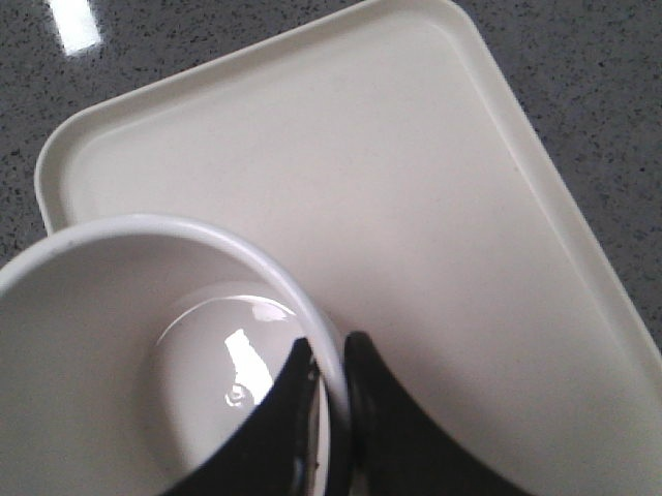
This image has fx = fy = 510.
**Question:** Estimate how far from the lens pixel (85, 333) is. Answer in cm.
**Answer:** 14.7 cm

**Question:** How far back from the lens is pixel (517, 400) (cm)?
**Answer:** 22.0 cm

**Question:** Which of these two is further from the camera: pixel (419, 381), pixel (116, 228)?
**Answer:** pixel (419, 381)

